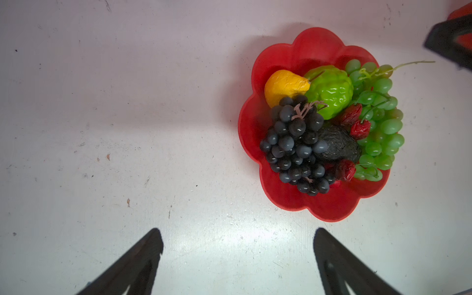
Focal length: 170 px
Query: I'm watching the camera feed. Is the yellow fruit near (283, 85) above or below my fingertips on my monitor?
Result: In the shot, the yellow fruit near (283, 85) is above the fingertips.
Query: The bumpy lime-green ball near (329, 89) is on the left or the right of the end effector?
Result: Should be right.
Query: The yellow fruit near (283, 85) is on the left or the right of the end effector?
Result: Should be right.
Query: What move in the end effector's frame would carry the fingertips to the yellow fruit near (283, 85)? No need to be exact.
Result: Go 6 centimeters right, 6 centimeters up and 16 centimeters forward.
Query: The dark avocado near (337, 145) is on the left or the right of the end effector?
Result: Should be right.
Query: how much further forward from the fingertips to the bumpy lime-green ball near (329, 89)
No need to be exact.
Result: 16 centimeters in the pointing direction.
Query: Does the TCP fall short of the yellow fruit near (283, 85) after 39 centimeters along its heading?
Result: no
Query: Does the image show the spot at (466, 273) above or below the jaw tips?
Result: The spot at (466, 273) appears below the jaw tips in the image.
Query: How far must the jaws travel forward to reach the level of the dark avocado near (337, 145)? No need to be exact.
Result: The dark avocado near (337, 145) is 14 centimeters ahead.
